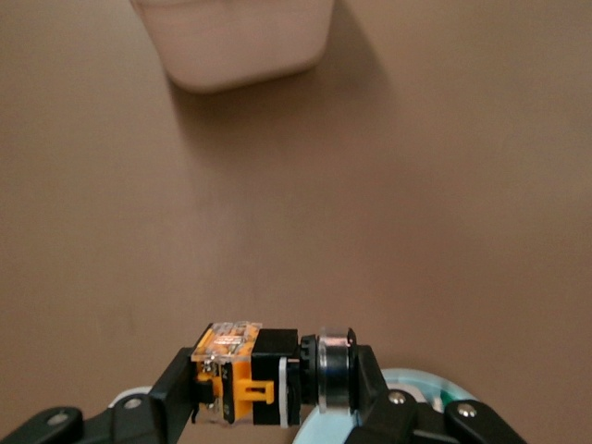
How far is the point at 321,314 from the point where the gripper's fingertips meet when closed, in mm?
160

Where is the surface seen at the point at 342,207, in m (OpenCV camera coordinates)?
(0.044, -0.018, 0.363)

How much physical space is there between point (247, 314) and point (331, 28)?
14.92 inches

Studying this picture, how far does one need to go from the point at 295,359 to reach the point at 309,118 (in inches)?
12.74

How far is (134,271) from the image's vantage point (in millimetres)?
336

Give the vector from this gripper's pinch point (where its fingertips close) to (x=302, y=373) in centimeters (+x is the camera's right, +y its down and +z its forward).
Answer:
(1.2, -0.7, -3.0)

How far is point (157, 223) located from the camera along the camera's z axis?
35.6cm

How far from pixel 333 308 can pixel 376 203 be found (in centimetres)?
11.6

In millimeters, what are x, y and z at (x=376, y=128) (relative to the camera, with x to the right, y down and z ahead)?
(87, -110, 403)

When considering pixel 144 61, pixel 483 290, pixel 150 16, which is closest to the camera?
pixel 150 16

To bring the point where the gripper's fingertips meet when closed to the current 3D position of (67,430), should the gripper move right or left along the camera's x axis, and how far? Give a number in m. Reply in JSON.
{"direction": "left", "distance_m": 0.054}

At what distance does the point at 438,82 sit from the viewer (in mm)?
430

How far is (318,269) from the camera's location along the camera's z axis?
0.337 metres

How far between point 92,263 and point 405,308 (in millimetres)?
297

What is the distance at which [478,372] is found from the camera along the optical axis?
0.988 feet

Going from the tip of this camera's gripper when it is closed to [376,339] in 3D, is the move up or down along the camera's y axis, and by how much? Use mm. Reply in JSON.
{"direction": "down", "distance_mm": 37}

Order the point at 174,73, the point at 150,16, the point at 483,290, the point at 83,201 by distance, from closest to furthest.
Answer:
the point at 150,16 → the point at 483,290 → the point at 83,201 → the point at 174,73

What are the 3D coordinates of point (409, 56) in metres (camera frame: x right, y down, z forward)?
(0.138, -0.212, 0.447)

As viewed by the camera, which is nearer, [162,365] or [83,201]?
[162,365]

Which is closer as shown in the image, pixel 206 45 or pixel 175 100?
pixel 206 45

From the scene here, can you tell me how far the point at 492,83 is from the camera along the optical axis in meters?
0.429

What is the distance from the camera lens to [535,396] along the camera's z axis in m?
0.294

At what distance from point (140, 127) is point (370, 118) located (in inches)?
10.28

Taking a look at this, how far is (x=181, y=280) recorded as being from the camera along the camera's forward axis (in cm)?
33.3

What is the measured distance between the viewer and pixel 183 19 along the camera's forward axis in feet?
1.005

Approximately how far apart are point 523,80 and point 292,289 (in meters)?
0.379

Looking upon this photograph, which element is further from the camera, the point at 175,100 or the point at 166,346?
the point at 175,100
